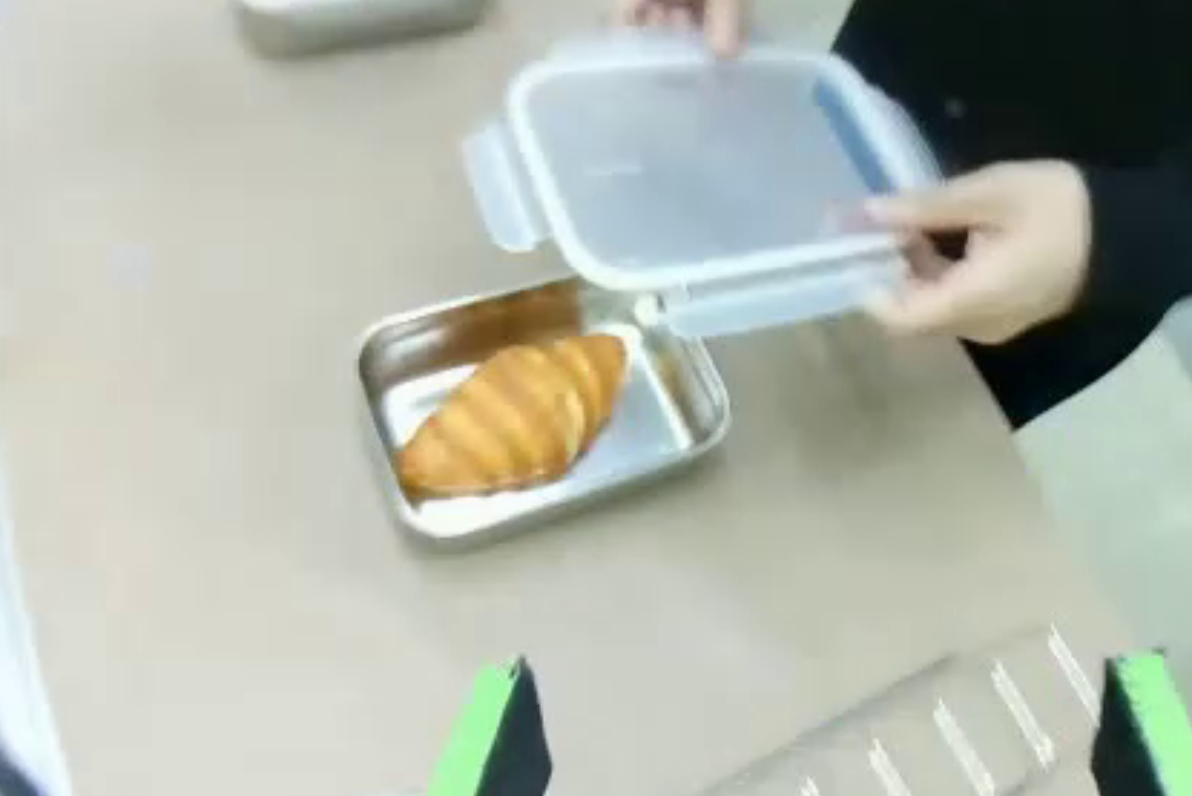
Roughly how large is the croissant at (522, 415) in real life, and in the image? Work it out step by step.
Physical span: about 11.2 cm
Endpoints: (414, 434), (615, 400)
Apparent span = sqrt((615 - 414)^2 + (434 - 400)^2) = 204 px
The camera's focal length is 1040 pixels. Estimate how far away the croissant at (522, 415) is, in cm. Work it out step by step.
Depth = focal length * physical span / apparent span = 1040 * 11.2 / 204 = 57.1 cm
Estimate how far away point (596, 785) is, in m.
0.49
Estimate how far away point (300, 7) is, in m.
0.63
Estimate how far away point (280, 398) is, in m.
0.55
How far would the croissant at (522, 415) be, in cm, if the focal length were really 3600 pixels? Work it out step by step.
Depth = focal length * physical span / apparent span = 3600 * 11.2 / 204 = 197.6 cm
